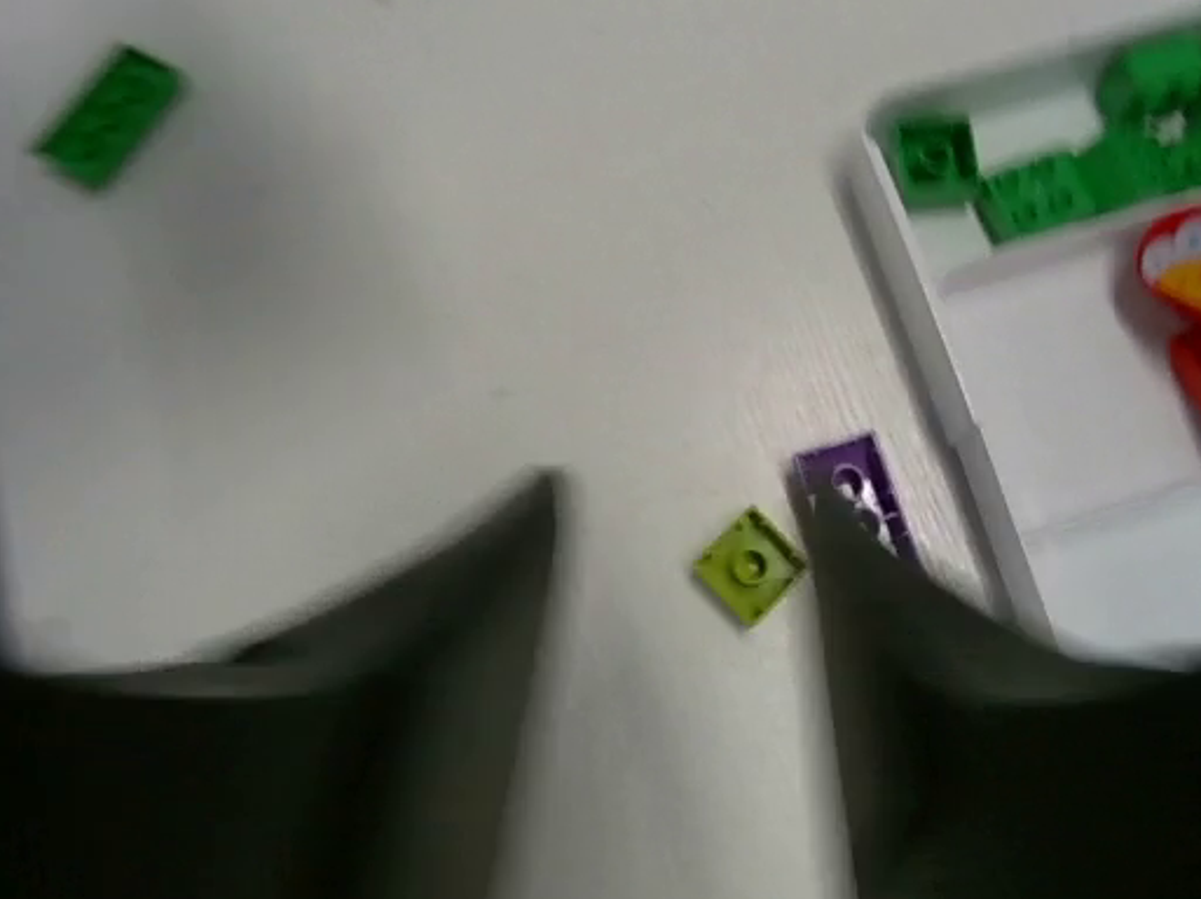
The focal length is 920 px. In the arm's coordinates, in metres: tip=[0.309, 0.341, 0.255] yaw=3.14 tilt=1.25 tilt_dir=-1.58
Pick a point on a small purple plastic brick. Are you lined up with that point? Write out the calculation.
Small purple plastic brick: at (853, 467)
Spot straight below the gripper: (693, 631)
Offset right in the image ≈ 0.059 m
Offset up in the image ≈ 0.058 m
Image right, in the arm's axes = (cos(yaw), sin(yaw)) = (cos(3.14), sin(3.14)) = (-1.000, 0.002)
Image up, in the arm's axes = (-sin(yaw), cos(yaw)) = (-0.002, -1.000)
Move = offset right × image right + offset up × image up = 0.059 × (-1.000, 0.002) + 0.058 × (-0.002, -1.000) = (-0.059, -0.058) m
Goal = tip + move = (0.309, 0.341) + (-0.059, -0.058) = (0.250, 0.283) m
Distance to move = √((-0.059)² + (-0.058)²) = 0.083 m
Lined up (within 0.02 m)? 0.083 ≥ 0.02, so no
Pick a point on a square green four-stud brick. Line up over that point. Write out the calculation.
Square green four-stud brick: at (750, 570)
Spot straight below the gripper: (693, 631)
Offset right in the image ≈ 0.021 m
Offset up in the image ≈ 0.022 m
Image right, in the arm's axes = (cos(yaw), sin(yaw)) = (cos(3.14), sin(3.14)) = (-1.000, 0.002)
Image up, in the arm's axes = (-sin(yaw), cos(yaw)) = (-0.002, -1.000)
Move = offset right × image right + offset up × image up = 0.021 × (-1.000, 0.002) + 0.022 × (-0.002, -1.000) = (-0.021, -0.022) m
Goal = tip + move = (0.309, 0.341) + (-0.021, -0.022) = (0.288, 0.319) m
Distance to move = √((-0.021)² + (-0.022)²) = 0.030 m
Lined up before moving (within 0.02 m)? 0.030 ≥ 0.02, so no
